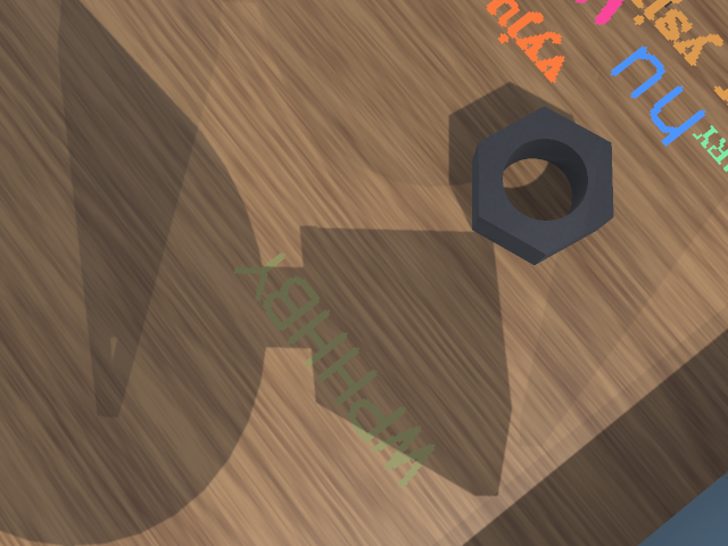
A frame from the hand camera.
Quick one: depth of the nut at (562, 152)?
0.162 m

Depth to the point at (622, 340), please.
0.165 m

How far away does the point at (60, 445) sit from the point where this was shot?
0.166 m

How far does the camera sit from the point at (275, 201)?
0.171 m

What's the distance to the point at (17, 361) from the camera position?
0.168 m

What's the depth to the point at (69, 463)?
0.165 m

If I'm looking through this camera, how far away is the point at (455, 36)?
0.175 m

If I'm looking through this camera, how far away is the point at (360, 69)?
0.175 m

